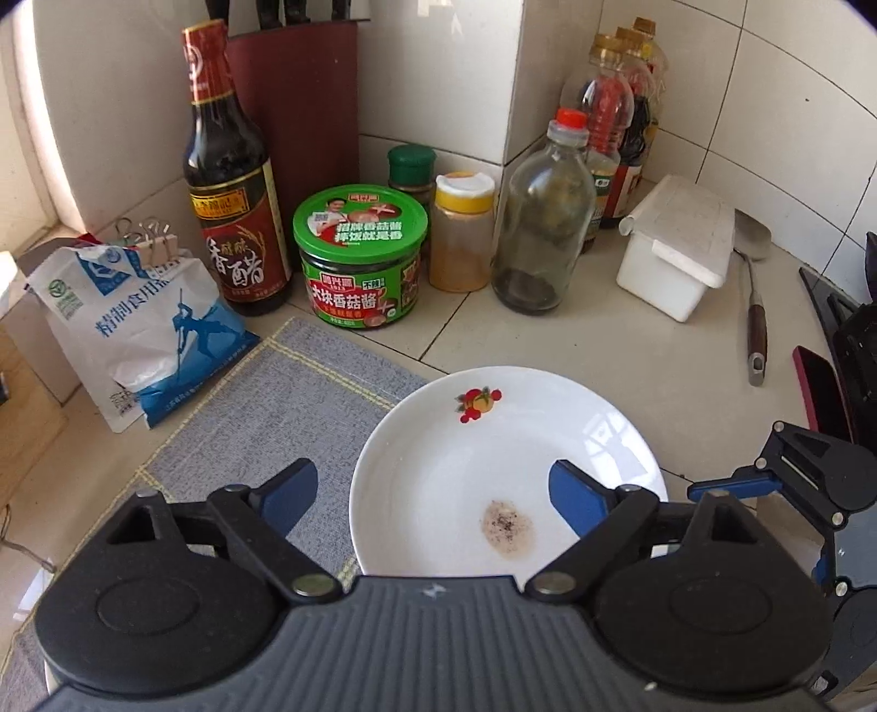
For the green-lidded jar seen at (357, 236), the width is 3.5 inches.
The z-distance from the camera to the salt bag seen at (159, 327) is 9.5 inches.
Measured point to point, the green-lidded jar seen at (357, 236) and the white bowl seen at (445, 495) are 7.3 inches apart.
The estimated depth of the green-lidded jar seen at (357, 236) from the camera is 10.9 inches.
